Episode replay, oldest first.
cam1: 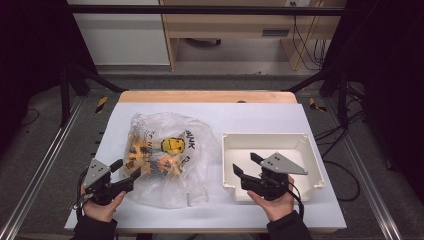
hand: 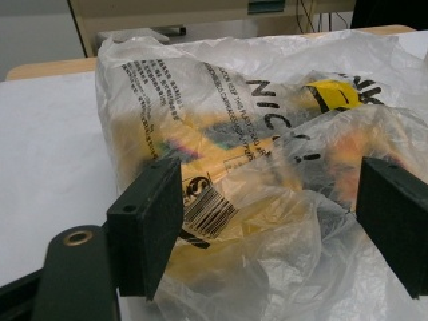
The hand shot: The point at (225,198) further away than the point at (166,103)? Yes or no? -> No
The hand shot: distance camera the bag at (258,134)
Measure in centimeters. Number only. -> 16.6
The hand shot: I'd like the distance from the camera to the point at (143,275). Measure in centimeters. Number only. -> 7.2
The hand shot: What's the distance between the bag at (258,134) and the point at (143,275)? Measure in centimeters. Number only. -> 11.3
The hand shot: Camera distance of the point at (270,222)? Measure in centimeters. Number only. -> 14.0
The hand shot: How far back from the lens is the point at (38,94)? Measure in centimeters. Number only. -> 36.7
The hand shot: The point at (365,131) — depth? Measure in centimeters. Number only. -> 16.3
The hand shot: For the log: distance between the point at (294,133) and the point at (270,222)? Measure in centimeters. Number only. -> 5.3
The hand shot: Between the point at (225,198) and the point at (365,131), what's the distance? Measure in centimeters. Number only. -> 9.3
